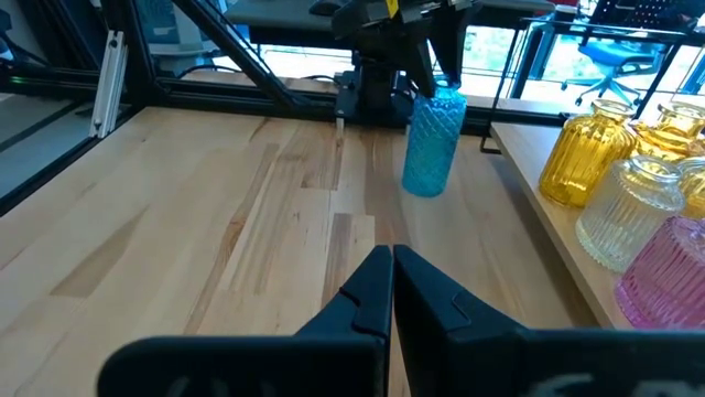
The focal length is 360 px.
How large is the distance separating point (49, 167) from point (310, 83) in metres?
0.419

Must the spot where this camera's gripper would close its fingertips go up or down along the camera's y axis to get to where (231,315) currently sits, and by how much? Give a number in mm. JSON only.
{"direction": "down", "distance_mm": 73}

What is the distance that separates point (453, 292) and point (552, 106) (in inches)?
27.16

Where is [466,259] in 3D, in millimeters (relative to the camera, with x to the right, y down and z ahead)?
(105, 60, 348)

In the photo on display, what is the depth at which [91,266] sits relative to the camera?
303mm

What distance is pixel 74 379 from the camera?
230mm

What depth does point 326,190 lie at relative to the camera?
1.379 ft

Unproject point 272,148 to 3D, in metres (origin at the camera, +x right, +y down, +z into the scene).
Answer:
(-0.118, -0.068, 0.487)

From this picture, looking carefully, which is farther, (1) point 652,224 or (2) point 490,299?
(2) point 490,299

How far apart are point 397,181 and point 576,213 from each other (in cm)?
19.7

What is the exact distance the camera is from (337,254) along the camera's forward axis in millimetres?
340

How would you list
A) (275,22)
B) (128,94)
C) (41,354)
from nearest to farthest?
(41,354) → (128,94) → (275,22)

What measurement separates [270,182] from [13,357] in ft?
0.844

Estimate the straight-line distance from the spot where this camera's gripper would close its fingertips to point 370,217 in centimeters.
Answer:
27.7

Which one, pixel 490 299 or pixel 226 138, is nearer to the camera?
pixel 490 299

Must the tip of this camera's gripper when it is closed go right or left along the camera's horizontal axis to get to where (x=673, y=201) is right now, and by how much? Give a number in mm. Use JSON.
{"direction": "right", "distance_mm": 215}

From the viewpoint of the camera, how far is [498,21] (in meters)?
0.851

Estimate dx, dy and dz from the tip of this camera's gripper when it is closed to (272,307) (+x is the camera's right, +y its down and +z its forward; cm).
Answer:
(-8.0, 6.9, 17.8)

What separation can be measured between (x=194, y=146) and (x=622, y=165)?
47.3 cm

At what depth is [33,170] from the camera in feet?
1.318

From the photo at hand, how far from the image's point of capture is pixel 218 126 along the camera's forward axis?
1.713ft

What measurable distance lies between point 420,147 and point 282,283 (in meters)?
0.202

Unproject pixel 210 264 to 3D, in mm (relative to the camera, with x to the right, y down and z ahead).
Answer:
(-132, 59, 317)

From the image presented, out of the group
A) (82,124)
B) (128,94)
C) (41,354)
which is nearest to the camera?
(41,354)

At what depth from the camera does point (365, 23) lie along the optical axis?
0.286 m

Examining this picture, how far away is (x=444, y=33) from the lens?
0.361m

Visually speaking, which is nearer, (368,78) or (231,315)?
(231,315)
